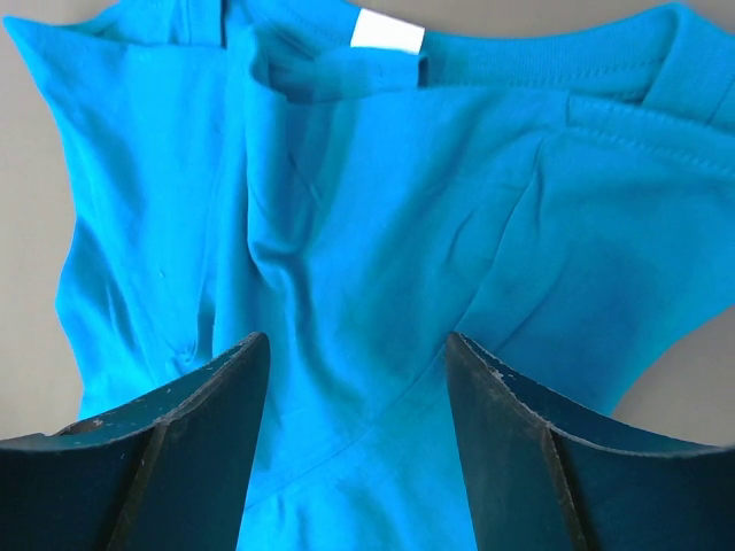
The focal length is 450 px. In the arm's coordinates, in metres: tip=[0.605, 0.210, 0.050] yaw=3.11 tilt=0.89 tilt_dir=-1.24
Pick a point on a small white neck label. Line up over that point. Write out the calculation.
Small white neck label: pixel (385, 31)
Going straight down, the gripper lands at: (366, 335)
Gap right in the picture ≈ 0.006 m
Gap up in the picture ≈ 0.101 m
Picture right, in the arm's axes = (cos(yaw), sin(yaw)) = (cos(3.11), sin(3.11)) = (-1.000, 0.032)
Picture up, in the arm's axes = (-sin(yaw), cos(yaw)) = (-0.032, -1.000)
Move = gap right × picture right + gap up × picture up = 0.006 × (-1.000, 0.032) + 0.101 × (-0.032, -1.000) = (-0.009, -0.101) m
Target = tip + move = (0.605, 0.210) + (-0.009, -0.101) = (0.596, 0.109) m
Length of the move = √((-0.009)² + (-0.101)²) = 0.101 m
Lined up before moving (within 0.02 m)? 0.101 ≥ 0.02, so no
